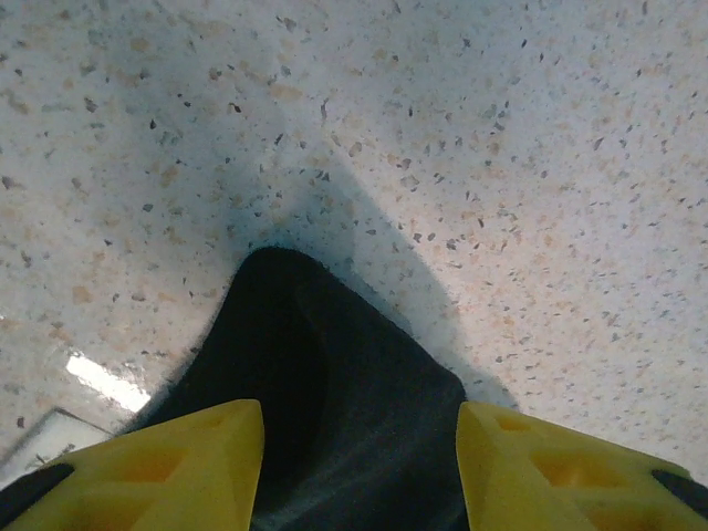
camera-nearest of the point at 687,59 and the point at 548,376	the point at 687,59
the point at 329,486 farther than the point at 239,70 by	4 cm
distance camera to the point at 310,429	12 cm
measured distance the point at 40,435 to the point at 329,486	8 cm
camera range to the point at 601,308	16 cm
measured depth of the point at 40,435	11 cm
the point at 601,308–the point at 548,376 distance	3 cm
